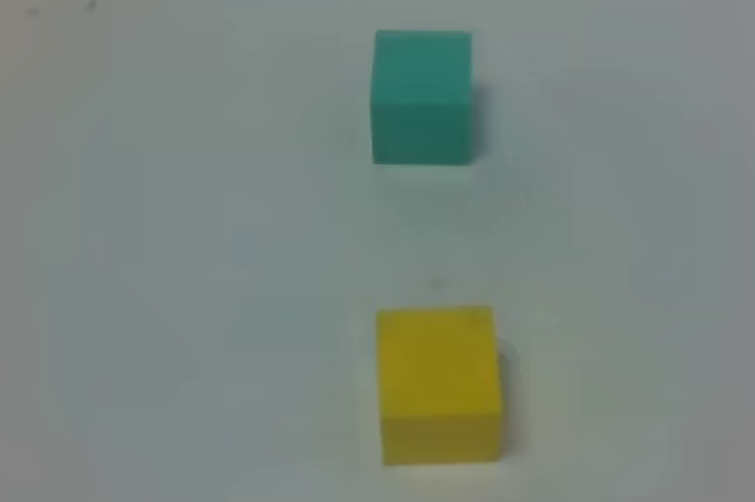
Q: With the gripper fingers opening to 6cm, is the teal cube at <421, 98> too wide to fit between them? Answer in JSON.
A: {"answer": false}
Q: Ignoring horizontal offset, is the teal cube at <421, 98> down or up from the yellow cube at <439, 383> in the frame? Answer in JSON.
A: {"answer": "up"}
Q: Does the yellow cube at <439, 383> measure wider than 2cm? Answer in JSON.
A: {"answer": true}
